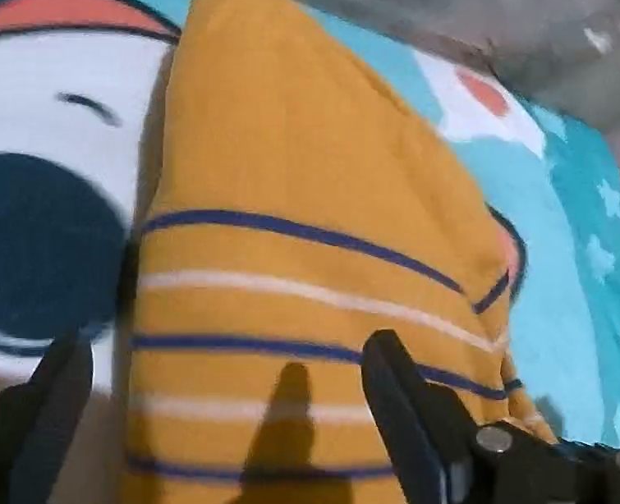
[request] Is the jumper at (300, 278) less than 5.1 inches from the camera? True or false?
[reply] False
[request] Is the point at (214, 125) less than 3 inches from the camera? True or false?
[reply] False
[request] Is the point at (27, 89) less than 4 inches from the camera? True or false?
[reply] False
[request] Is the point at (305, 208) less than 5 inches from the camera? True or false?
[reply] False
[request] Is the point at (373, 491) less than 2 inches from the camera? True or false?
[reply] False
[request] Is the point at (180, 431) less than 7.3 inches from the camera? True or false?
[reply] True
